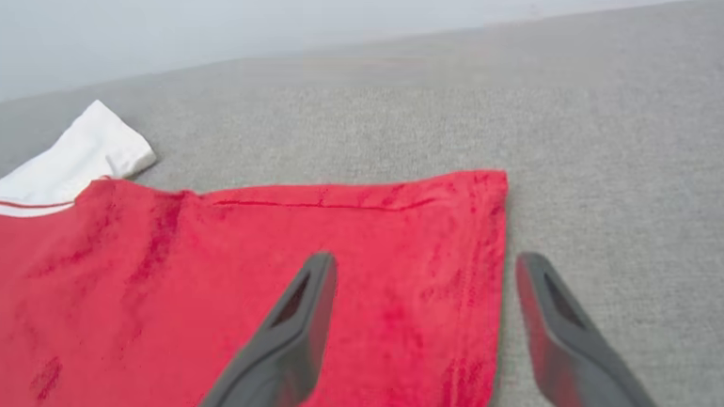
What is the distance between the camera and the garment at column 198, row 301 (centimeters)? 25.5
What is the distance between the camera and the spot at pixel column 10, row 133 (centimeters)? 51.7
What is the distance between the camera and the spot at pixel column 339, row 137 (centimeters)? 33.6
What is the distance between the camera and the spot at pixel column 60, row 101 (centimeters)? 56.6
